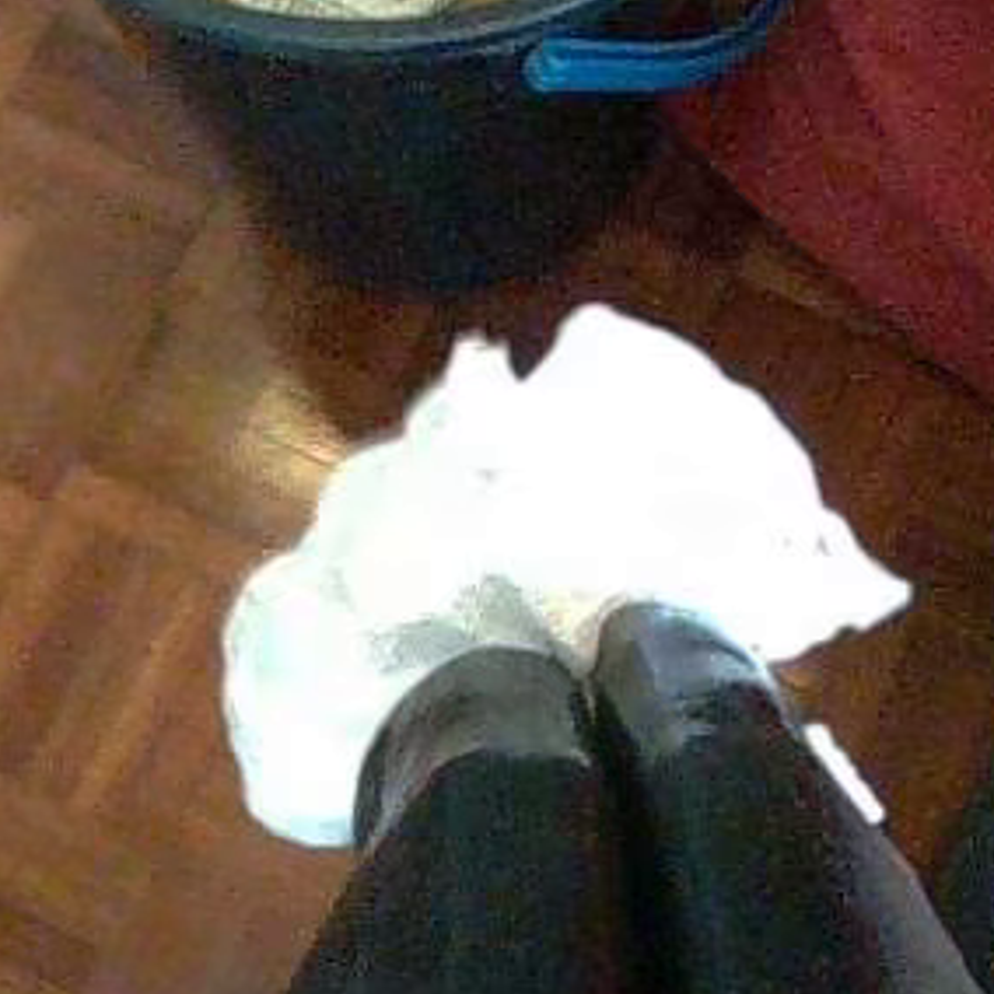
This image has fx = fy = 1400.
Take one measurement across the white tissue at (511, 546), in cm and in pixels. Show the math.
True size ≈ 5.2 cm
Endpoints: (227, 663), (787, 433)
Apparent size = √((787 - 227)² + (663 - 433)²) = 605 px
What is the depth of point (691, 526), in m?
0.11
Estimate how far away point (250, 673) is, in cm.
10.7
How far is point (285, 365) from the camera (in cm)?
70.2
